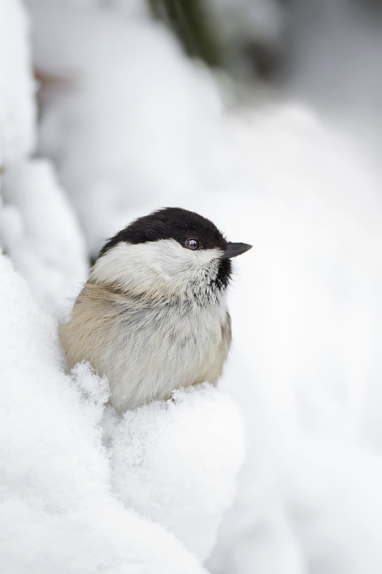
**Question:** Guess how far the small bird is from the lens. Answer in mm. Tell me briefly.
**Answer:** About 141 millimetres.

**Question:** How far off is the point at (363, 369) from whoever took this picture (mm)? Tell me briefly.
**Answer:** About 205 millimetres.

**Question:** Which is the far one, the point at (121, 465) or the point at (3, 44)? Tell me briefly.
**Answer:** The point at (3, 44) is the more distant one.

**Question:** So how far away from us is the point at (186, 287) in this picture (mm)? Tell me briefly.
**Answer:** Estimated at 146 millimetres.

